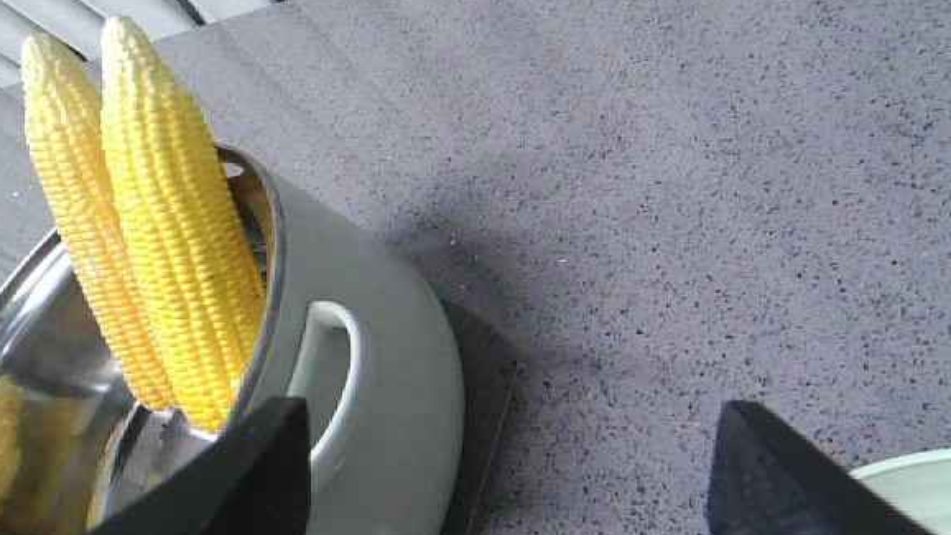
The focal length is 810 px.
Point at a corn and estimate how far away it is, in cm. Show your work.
Position in the image: (61, 96)
Edge pixels: (42, 36), (130, 387)
Apparent size = sqrt((130 - 42)^2 + (387 - 36)^2) = 362 px
True size: about 16.0 cm
Depth = focal length * true size / apparent size = 810 * 16.0 / 362 = 35.8 cm
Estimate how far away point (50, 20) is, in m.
0.912
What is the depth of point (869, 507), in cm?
8.8
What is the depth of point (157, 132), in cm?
32.0
